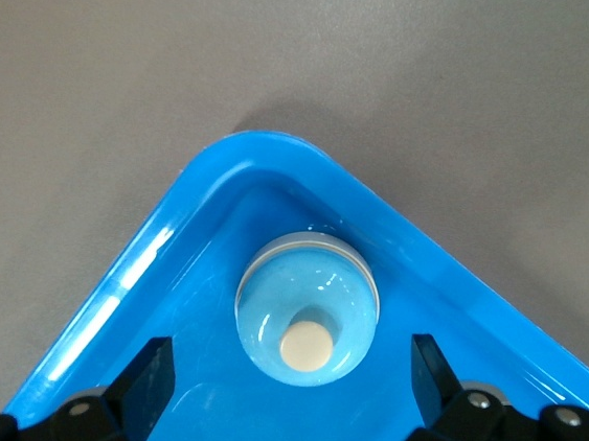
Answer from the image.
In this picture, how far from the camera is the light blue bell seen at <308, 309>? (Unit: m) 0.154 meters.
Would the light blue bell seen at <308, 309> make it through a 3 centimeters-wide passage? No.
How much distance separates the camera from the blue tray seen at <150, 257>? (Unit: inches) 5.9 inches.
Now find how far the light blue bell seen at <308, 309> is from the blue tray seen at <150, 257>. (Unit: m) 0.062 meters.
